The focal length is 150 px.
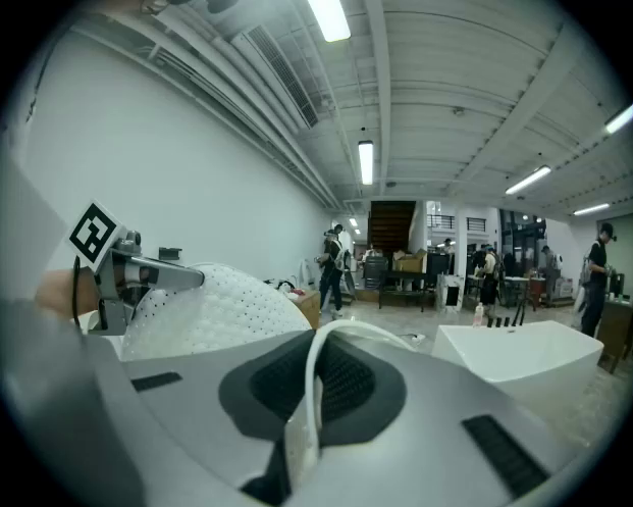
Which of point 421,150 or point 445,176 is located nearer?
point 421,150

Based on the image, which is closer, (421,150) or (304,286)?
(421,150)

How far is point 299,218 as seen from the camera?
3.176 meters

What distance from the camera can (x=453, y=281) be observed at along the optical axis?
8.621ft

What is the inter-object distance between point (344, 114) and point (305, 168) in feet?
3.467

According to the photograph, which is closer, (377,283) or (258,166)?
(258,166)

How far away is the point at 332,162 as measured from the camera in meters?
2.708

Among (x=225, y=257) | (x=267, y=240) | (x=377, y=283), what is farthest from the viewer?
(x=377, y=283)

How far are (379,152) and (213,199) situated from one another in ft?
8.407

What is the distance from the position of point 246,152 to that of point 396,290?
13.216 feet

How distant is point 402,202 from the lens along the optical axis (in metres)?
3.967

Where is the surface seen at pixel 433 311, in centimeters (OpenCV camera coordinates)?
(261.4, 130.3, 280.6)

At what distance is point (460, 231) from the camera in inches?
117.06

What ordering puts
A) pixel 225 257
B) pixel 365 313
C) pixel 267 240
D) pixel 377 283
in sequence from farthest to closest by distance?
pixel 377 283, pixel 365 313, pixel 267 240, pixel 225 257

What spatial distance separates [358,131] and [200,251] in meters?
2.514

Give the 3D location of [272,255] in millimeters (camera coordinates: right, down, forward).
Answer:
(-704, 33, 2422)

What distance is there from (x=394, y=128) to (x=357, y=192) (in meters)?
2.299

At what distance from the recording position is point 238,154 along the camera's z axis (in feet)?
5.357

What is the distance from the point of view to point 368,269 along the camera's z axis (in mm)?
4009

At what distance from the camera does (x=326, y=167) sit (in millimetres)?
2920

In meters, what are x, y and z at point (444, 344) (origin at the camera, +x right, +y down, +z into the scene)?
(0.977, 0.696, 0.858)

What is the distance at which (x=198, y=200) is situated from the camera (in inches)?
50.23

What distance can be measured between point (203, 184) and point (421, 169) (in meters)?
3.608
